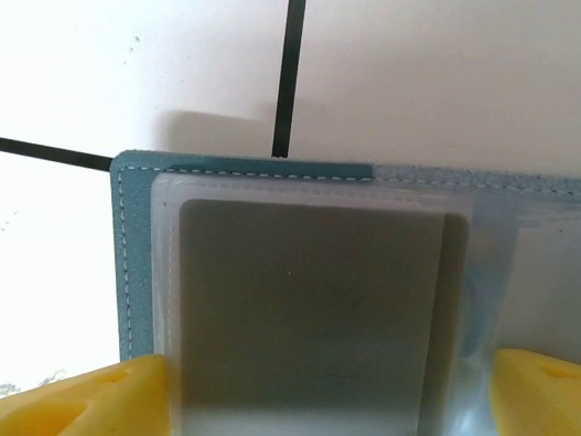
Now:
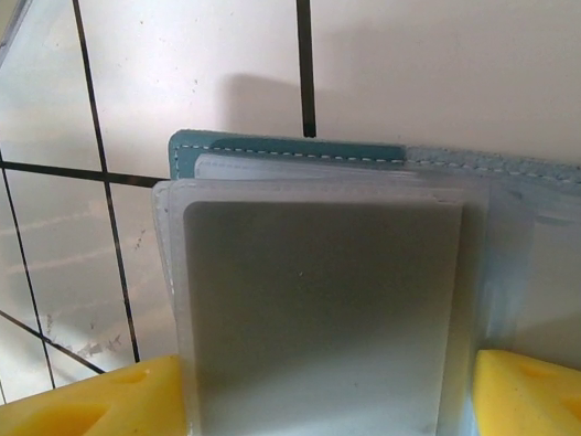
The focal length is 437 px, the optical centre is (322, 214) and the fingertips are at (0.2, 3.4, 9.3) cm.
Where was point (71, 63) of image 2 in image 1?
out of view
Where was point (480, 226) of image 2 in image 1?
[462, 230]
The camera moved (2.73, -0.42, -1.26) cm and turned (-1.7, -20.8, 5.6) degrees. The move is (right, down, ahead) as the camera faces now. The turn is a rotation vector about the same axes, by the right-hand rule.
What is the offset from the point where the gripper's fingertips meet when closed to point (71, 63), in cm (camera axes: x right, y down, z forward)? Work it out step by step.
Same point in image 1: out of view, so can't triangulate
Depth ≈ 16.3 cm
Right of the camera ≈ -9.5 cm
Down from the camera ≈ -5.7 cm
Offset = (right, down, depth) - fingertips = (-9.5, -5.7, 16.3) - (0.2, 3.4, 9.3) = (-9.7, -9.1, 7.0) cm
Between the fingers? no
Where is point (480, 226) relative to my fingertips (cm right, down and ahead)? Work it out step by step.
Same point in image 1: (462, 230)
Lens distortion: small
Without the rotation = (462, 230) rotated by (1.7, 20.8, -5.6) degrees = (671, 193)
Disparity in x = 671 - 480 = 191 px
Pixels from centre = 671 - 322 = 349 px
Depth = (focal length × move right - pixels from centre × move ahead) / disparity = (437 × 2.73 - 349 × (-1.26)) / 191 = (1193.01 - (-439.74)) / 191 = 1632.75 / 191 = 8.5 cm
Right of the camera = (x - centre x) × depth / focal length = (480 - 322) × 8.5 / 437 = 3.1 cm
Down from the camera = (y - centre y) × depth / focal length = (226 - 214) × 8.5 / 437 = 0.2 cm
Offset = (right, down, depth) - fingertips = (3.1, 0.2, 8.5) - (0.2, 3.4, 9.3) = (2.9, -3.2, -0.8) cm
Between the fingers? no
